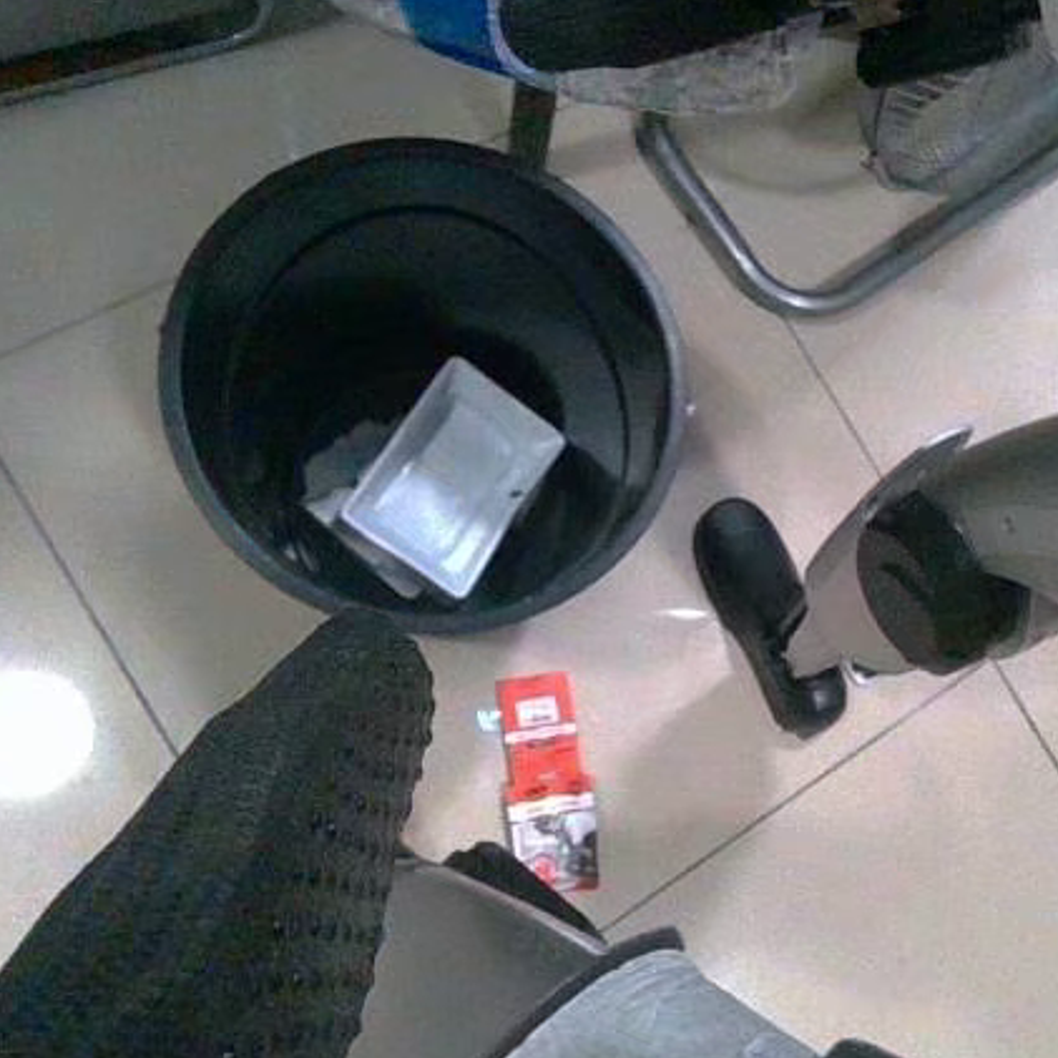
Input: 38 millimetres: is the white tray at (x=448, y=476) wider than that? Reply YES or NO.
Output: YES
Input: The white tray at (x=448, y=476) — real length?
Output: 13.7 centimetres
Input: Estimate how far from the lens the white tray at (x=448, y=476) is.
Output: 68.5 centimetres
